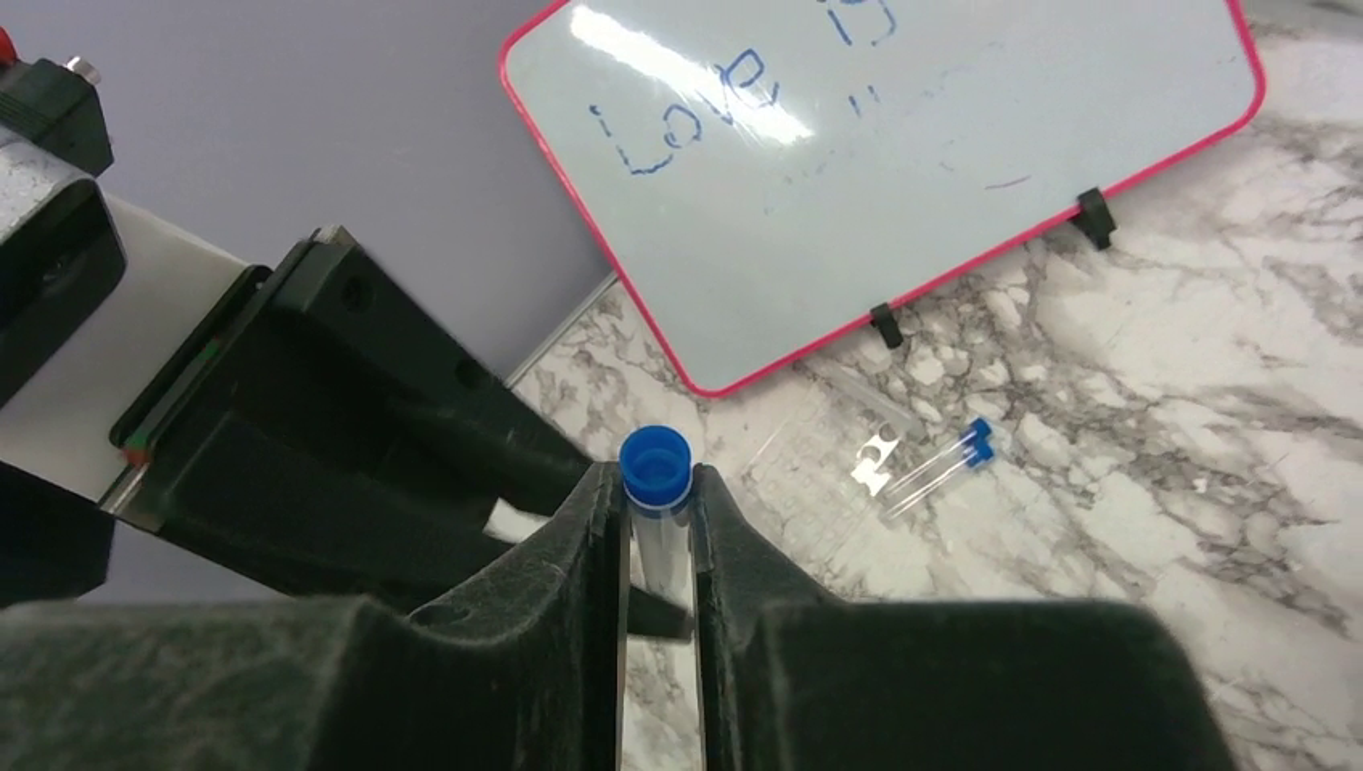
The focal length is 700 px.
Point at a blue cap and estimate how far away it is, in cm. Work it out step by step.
Location: (654, 450)
Opposite edges: (655, 426), (655, 506)
Size in pixels = 506 - 426 = 80 px
Physical size ~ 1.4 cm
Distance from the camera = focal length * physical size / size in pixels = 700 * 1.4 / 80 = 12.2 cm
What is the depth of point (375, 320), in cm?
15.9
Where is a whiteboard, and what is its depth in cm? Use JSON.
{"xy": [810, 148], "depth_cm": 47.4}
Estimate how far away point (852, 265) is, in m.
0.493
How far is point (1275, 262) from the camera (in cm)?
41.9
